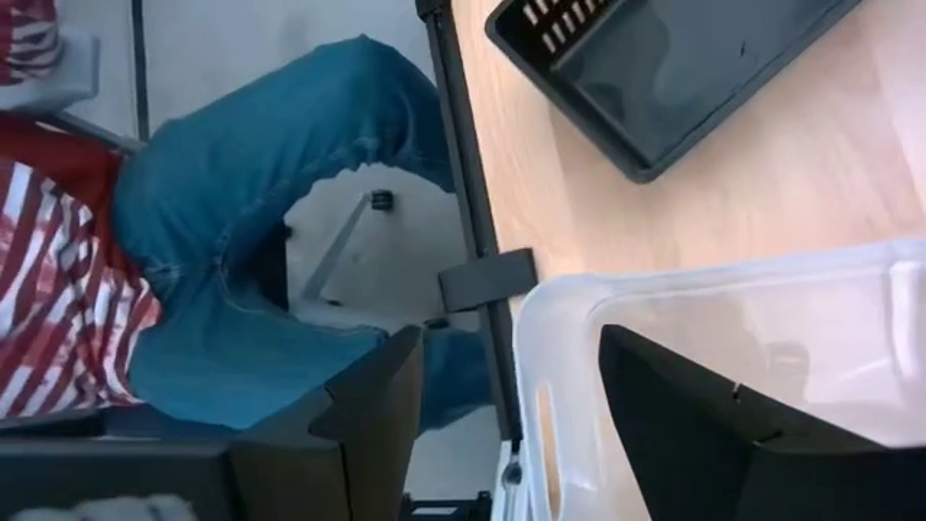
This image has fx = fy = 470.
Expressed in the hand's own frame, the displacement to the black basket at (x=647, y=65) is 3 inches to the right, 3 inches up and 7 inches forward.
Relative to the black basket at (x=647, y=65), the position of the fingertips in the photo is lower.
